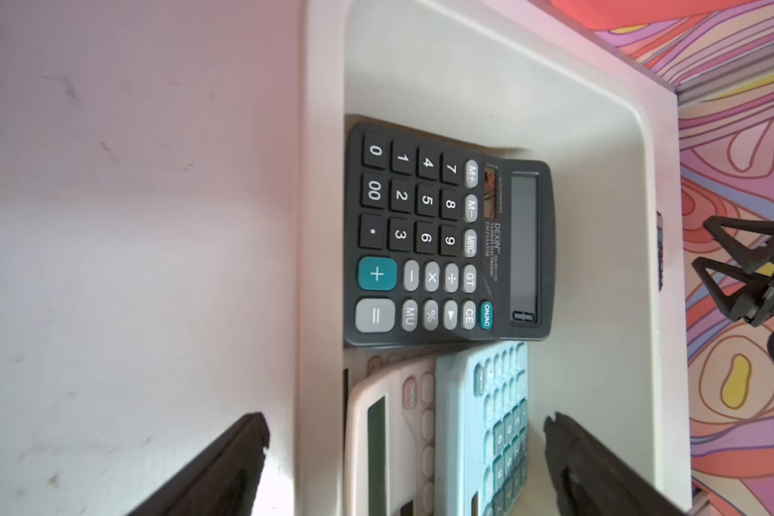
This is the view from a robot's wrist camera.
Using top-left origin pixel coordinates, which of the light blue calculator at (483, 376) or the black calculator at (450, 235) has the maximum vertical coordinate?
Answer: the light blue calculator
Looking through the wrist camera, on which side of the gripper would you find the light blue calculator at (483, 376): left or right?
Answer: right
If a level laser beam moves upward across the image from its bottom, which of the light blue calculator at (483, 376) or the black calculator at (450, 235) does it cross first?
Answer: the light blue calculator
